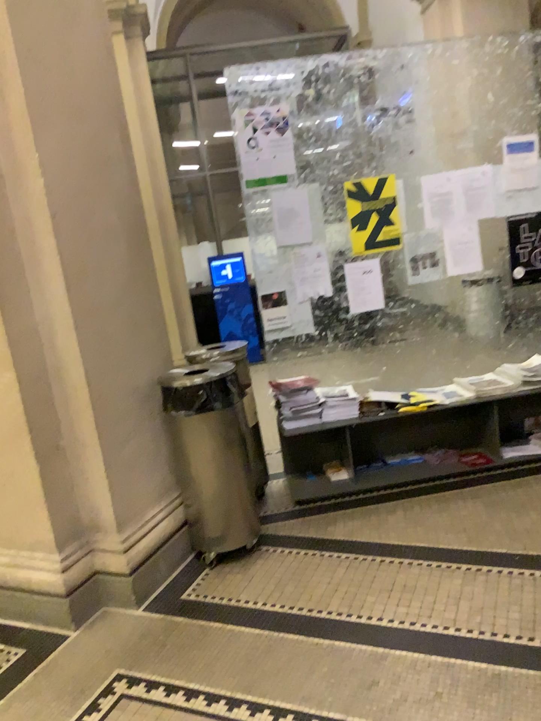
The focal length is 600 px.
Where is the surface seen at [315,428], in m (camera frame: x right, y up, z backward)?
(0.27, -0.43, -3.42)

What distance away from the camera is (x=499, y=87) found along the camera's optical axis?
3.42 m

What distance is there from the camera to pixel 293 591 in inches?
97.7

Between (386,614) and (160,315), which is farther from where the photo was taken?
(160,315)

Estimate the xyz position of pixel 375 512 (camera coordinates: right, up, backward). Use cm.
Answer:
(55, -83, -309)

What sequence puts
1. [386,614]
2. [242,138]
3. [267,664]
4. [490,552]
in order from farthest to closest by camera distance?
[242,138] > [490,552] > [386,614] > [267,664]

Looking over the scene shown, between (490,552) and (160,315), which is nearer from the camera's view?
(490,552)

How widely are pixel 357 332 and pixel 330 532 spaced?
122cm

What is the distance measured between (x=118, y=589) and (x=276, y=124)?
2495 millimetres

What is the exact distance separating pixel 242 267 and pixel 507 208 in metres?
1.61

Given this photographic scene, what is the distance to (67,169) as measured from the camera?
96.7 inches

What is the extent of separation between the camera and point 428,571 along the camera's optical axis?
2.47 m

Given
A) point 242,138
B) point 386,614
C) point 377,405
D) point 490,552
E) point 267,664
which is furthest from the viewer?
point 377,405

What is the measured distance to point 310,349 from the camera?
141 inches

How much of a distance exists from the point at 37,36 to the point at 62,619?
2.36 metres

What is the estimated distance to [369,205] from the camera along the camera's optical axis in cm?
344

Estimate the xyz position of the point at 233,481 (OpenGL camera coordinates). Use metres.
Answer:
(-0.16, -0.59, -2.73)

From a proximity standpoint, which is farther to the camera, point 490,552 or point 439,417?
point 439,417

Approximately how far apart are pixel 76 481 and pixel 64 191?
124 centimetres

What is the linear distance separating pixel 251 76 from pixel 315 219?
85 centimetres

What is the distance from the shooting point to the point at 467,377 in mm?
3607

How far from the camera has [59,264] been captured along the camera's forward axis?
242 cm

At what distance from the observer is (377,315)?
3574mm
